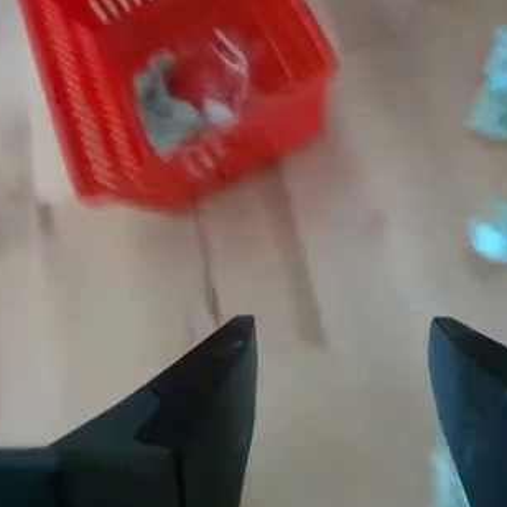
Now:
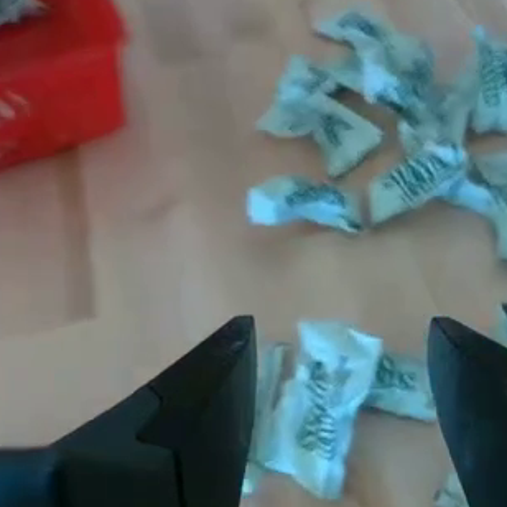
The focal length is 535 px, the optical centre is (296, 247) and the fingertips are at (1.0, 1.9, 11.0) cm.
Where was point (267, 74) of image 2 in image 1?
[473, 55]
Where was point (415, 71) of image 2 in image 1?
out of view
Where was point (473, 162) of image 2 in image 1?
out of view
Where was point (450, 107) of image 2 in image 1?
out of view
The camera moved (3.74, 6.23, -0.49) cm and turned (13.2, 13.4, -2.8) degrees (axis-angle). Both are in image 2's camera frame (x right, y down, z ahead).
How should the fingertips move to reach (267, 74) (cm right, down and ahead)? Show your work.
Same point in image 1: (473, 55)
Lens distortion: small
With the camera's turn undone = (473, 55) rotated by (-13.2, -13.4, 2.8) degrees = (342, 197)
Parallax in y = 197 - 74 = 123 px
Pixels from centre = 197 - 247 = -50 px
Depth = (focal length × move down - pixels from centre × move ahead) / parallax = (535 × 6.23 - (-50) × (-0.49)) / 123 = (3333.05 - 24.5) / 123 = 3308.55 / 123 = 26.9 cm
Right of the camera = (x - centre x) × depth / focal length = (267 - 296) × 26.9 / 535 = -1.5 cm
Down from the camera = (y - centre y) × depth / focal length = (74 - 247) × 26.9 / 535 = -8.7 cm
Offset = (right, down, depth) - fingertips = (-1.5, -8.7, 26.9) - (1.0, 1.9, 11.0) = (-2.5, -10.6, 15.9) cm
Would closing now pinch that exact spot? no
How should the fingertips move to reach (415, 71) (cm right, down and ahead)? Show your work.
Same point in image 1: out of view, so can't triangulate
Depth by eye ≈ 26.6 cm
Right of the camera = (x - centre x) × depth / focal length = (415 - 296) × 26.6 / 535 = 5.9 cm
Down from the camera = (y - centre y) × depth / focal length = (71 - 247) × 26.6 / 535 = -8.8 cm
Offset = (right, down, depth) - fingertips = (5.9, -8.8, 26.6) - (1.0, 1.9, 11.0) = (4.9, -10.7, 15.6) cm
Would closing now pinch that exact spot? no
